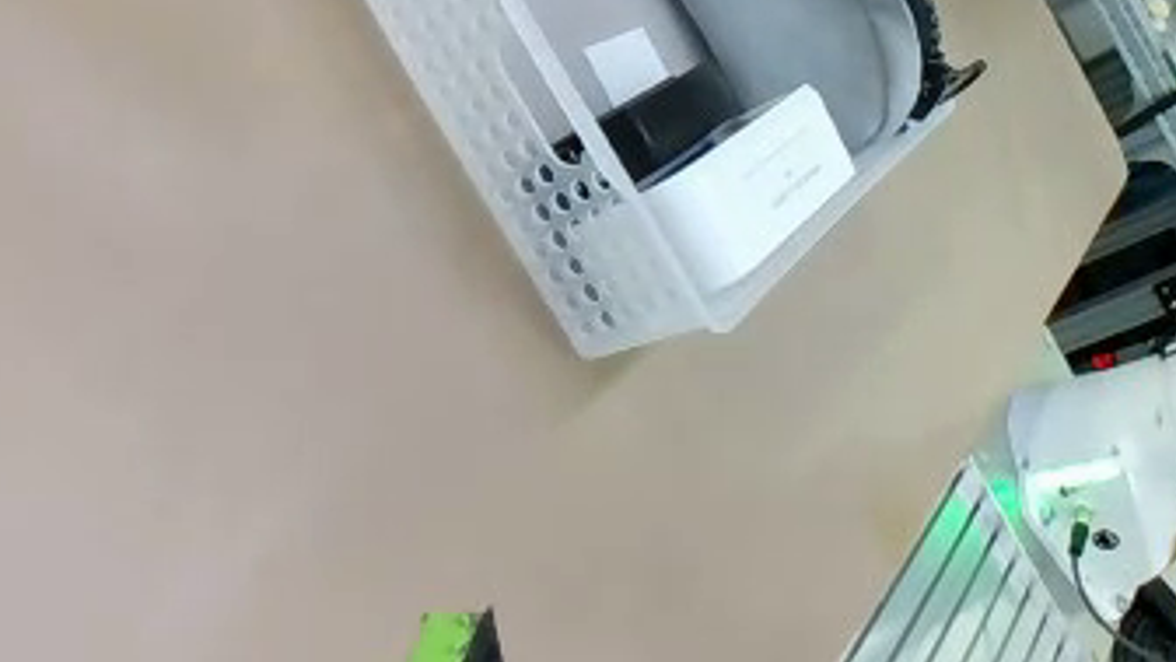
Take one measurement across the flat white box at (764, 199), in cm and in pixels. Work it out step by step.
Actual size ≈ 4.7 cm
Edge pixels: (723, 142), (791, 236)
Size in the image = √((791 − 723)² + (236 − 142)²) = 116 px
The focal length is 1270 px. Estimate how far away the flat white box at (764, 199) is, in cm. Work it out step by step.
Depth = focal length × actual size ÷ size in the image = 1270 × 4.7 ÷ 116 = 51.5 cm
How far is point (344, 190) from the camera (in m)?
0.438
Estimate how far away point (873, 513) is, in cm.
61.5
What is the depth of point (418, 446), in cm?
42.3
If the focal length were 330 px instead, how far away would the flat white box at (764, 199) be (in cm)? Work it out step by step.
Depth = focal length × actual size ÷ size in the image = 330 × 4.7 ÷ 116 = 13.4 cm
